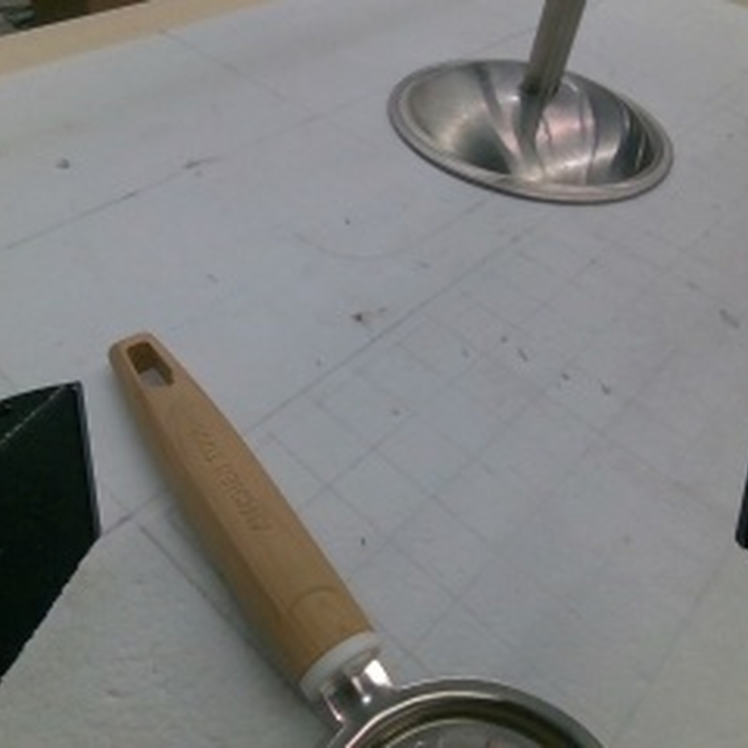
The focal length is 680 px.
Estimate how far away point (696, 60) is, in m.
0.445
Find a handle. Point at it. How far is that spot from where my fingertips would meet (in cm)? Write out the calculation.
Where the fingertips would meet: pixel (407, 419), depth ≈ 11.4 cm
Handle: pixel (288, 584), depth ≈ 15.5 cm
Forward = object depth - fingertip depth = 15.5 - 11.4 = 4.1 cm
Right of the fingertips ≈ -2.4 cm
Down from the fingertips ≈ 4.1 cm
Distance = √(forward² + right² + down²) = √(4.1² + (-2.4)² + 4.1²) = 6.3 cm
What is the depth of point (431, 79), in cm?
37.4
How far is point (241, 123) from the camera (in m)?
0.332
